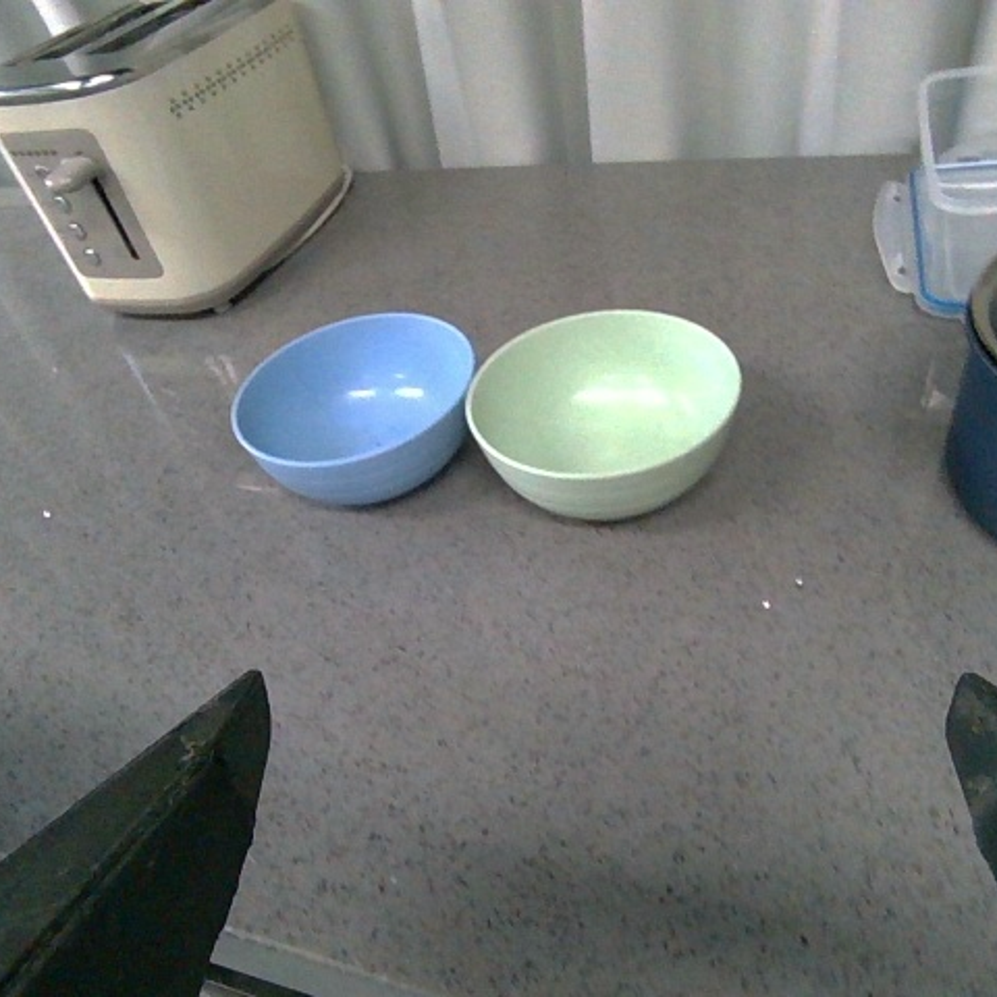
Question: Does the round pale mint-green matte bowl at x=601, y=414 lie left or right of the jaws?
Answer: right

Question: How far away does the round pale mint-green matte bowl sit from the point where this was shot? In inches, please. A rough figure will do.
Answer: 18

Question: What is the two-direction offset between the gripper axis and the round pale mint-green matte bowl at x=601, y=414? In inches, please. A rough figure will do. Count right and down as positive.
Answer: (1, 5)

